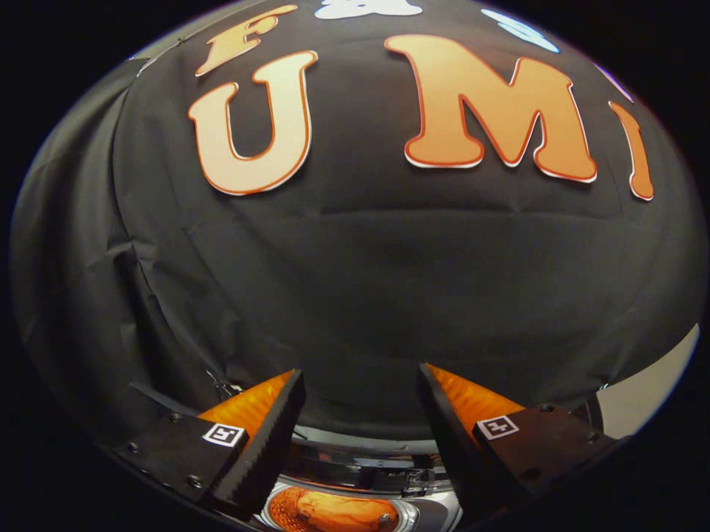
The direct distance between the surface at x=245, y=361 and the black cloth wall at x=353, y=281 works out to fifty-three centimetres.
The direct distance between the surface at x=485, y=230 and the surface at x=218, y=346 works out to eighty-six centimetres.
The direct distance between the surface at x=505, y=291 and the surface at x=399, y=346 works out to twenty-eight centimetres.
The direct distance between the surface at x=368, y=329 and the surface at x=217, y=123 works out to sixty-eight centimetres.
The surface at x=485, y=230 is at a depth of thirty-nine centimetres.
In this image, the depth of the black cloth wall at x=353, y=281 is roughly fifty-one centimetres.
As far as I can tell, the surface at x=245, y=361 is seventy centimetres from the camera.
The distance between the camera and the surface at x=218, y=346 comes out to sixty-nine centimetres.
